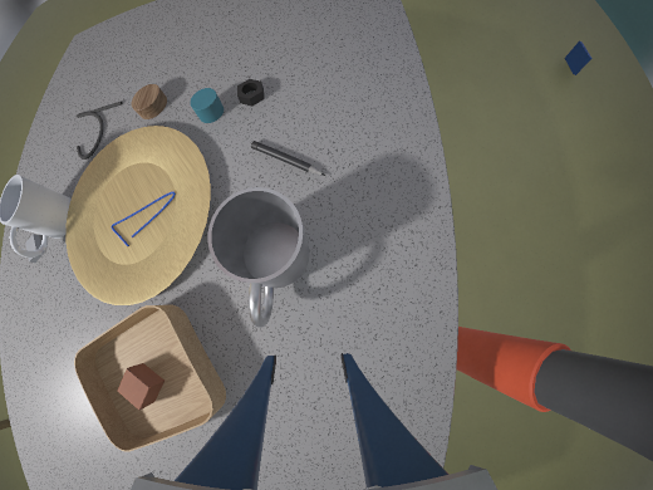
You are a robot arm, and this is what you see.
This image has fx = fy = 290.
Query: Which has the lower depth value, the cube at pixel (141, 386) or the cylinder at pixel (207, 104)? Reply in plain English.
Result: Depth-wise, of the cube at pixel (141, 386) and the cylinder at pixel (207, 104), the nearer is the cube.
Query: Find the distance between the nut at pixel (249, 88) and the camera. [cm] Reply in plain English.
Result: The range from the camera to the nut at pixel (249, 88) is 34.6 cm.
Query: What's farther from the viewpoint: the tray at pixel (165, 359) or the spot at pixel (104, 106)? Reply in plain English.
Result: Measured from the camera, the farther of the tray at pixel (165, 359) and the spot at pixel (104, 106) is the spot at pixel (104, 106).
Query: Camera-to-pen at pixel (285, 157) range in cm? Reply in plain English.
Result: In camera coordinates, the pen at pixel (285, 157) has a depth of 32.2 cm.
